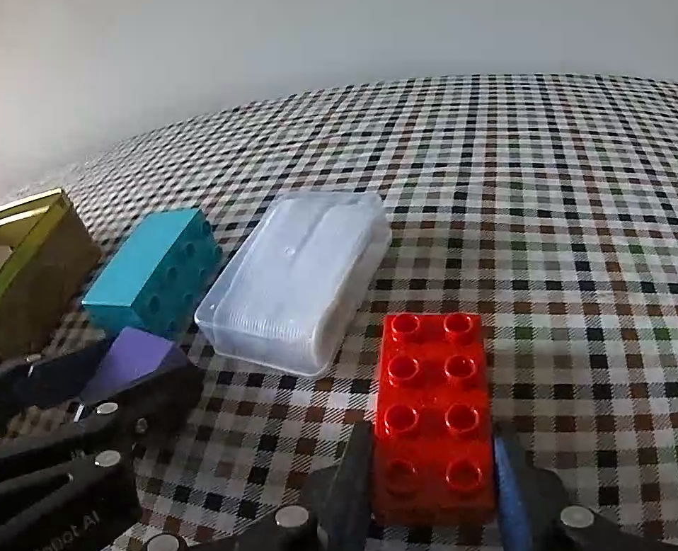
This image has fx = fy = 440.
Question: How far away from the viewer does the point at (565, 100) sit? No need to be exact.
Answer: Somewhere near 276 mm.

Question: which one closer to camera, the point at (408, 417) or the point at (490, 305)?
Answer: The point at (408, 417) is nearer the lens.

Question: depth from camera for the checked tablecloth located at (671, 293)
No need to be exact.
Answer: 135 mm or so.

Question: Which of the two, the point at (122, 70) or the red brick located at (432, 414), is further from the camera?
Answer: That's the point at (122, 70).

